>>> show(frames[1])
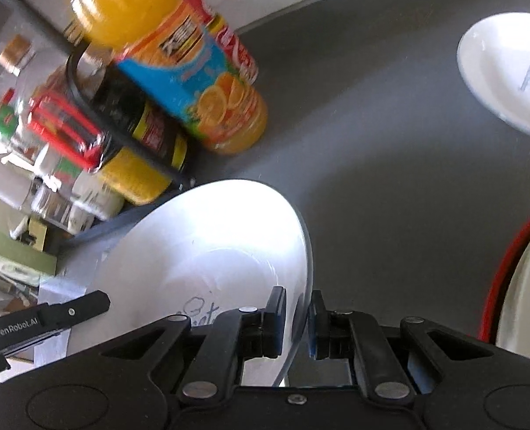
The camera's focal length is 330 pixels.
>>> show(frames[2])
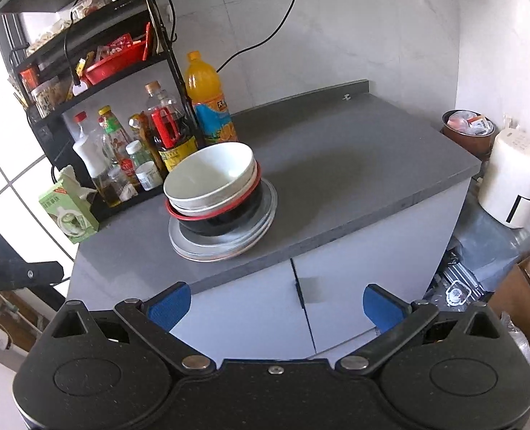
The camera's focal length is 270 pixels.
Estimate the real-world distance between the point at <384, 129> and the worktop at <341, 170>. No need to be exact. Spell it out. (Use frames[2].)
Nine inches

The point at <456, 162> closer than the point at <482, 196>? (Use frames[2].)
Yes

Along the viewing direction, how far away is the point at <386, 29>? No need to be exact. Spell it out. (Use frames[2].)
Twenty-eight inches

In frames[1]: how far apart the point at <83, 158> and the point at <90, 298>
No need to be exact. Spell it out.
Six inches

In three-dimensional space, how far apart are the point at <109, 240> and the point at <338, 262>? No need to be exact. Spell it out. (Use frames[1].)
Thirteen inches

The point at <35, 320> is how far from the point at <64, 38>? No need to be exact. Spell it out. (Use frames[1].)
Nine inches

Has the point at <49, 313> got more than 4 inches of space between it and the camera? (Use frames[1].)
Yes

